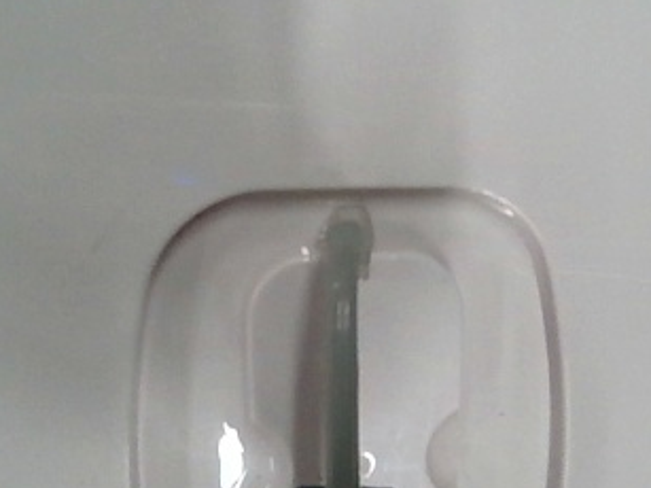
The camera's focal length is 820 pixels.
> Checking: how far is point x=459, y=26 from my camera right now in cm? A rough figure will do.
Approximately 20 cm
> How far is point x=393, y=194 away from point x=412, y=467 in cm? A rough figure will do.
Approximately 7 cm
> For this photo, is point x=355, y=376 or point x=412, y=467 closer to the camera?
Point x=355, y=376
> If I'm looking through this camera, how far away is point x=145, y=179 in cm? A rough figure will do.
Approximately 20 cm
